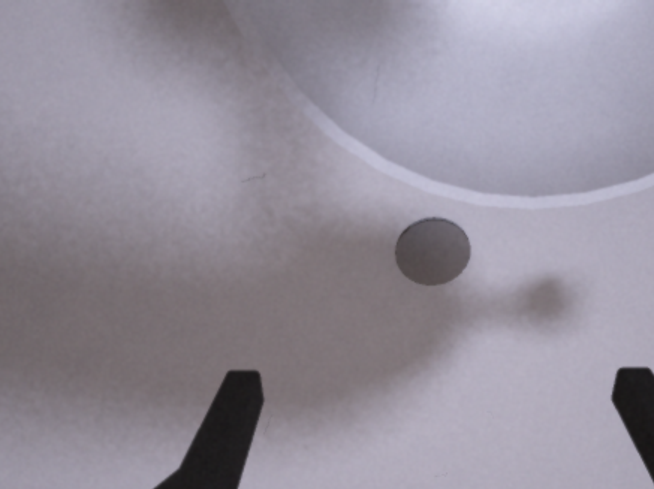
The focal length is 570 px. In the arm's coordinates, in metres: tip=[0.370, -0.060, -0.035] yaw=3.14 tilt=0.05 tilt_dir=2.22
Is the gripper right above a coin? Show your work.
Coin: at (433, 251)
Spot straight below the gripper: (422, 278)
Gap right in the picture ≈ 0.003 m
Gap up in the picture ≈ 0.010 m
Picture right, in the arm's axes = (cos(yaw), sin(yaw)) = (cos(3.14), sin(3.14)) = (-1.000, 0.002)
Picture up, in the arm's axes = (-sin(yaw), cos(yaw)) = (-0.002, -1.000)
Move = gap right * picture right + gap up * picture up = 0.003 * (-1.000, 0.002) + 0.010 * (-0.002, -1.000) = (-0.003, -0.010) m
Target = tip + move = (0.370, -0.060) + (-0.003, -0.010) = (0.367, -0.070) m
Length of the move = sqrt((-0.003)^2 + (-0.010)^2) = 0.010 m
Lined up (within 0.02 m)? 0.010 < 0.02, so yes
